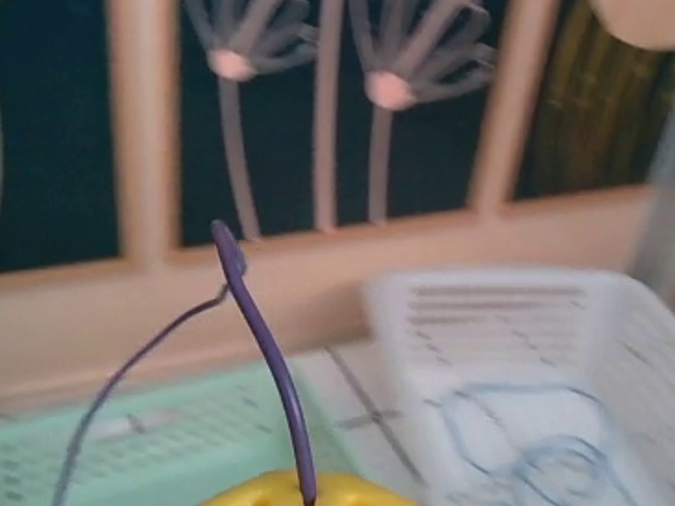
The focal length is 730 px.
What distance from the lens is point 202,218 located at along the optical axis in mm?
628

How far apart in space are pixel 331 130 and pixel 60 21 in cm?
24.1

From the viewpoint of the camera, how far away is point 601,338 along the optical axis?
2.283ft

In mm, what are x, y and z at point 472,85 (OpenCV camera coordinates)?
(123, -154, 678)

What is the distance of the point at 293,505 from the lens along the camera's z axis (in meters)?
0.08

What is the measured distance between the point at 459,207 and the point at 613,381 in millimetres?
218

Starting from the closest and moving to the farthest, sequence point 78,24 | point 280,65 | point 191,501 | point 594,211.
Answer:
1. point 78,24
2. point 191,501
3. point 280,65
4. point 594,211

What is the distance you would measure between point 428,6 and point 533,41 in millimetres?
125

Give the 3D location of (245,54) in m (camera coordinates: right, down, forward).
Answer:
(-0.073, -0.156, 0.569)

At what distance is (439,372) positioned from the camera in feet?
2.26

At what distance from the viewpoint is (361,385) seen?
26.75 inches

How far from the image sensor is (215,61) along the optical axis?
561 millimetres

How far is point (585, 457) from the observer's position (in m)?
0.63

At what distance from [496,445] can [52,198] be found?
1.367 feet

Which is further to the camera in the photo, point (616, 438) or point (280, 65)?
point (616, 438)

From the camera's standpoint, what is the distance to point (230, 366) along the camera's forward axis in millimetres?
704

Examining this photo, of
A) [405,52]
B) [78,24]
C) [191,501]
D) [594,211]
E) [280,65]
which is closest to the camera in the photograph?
[78,24]

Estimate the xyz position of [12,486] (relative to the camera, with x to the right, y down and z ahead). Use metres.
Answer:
(-0.227, 0.163, 0.497)

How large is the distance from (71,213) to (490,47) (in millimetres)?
394

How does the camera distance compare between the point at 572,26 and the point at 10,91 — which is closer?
the point at 10,91

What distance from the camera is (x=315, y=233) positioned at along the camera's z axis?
0.69 m

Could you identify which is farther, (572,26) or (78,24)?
(572,26)

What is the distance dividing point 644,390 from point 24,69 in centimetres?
56.5
